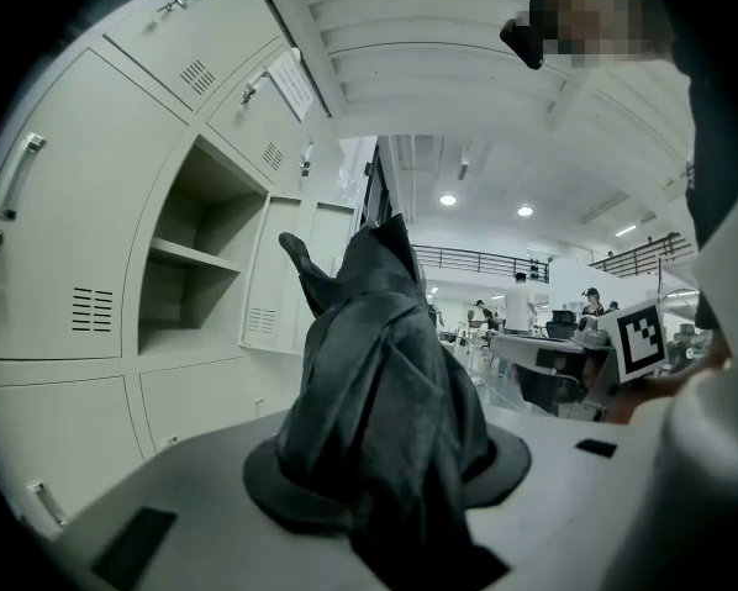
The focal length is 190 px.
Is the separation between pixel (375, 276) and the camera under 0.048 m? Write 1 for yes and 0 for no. 0
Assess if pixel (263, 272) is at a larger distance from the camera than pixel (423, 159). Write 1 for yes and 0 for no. 0
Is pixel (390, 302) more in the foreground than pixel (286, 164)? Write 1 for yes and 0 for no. 1
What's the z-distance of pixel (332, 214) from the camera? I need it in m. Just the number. 0.487
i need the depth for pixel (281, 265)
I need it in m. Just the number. 0.462
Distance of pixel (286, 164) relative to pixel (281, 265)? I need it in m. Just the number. 0.326
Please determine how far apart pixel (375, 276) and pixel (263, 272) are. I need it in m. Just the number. 0.452
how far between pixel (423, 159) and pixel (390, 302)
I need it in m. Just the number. 5.489
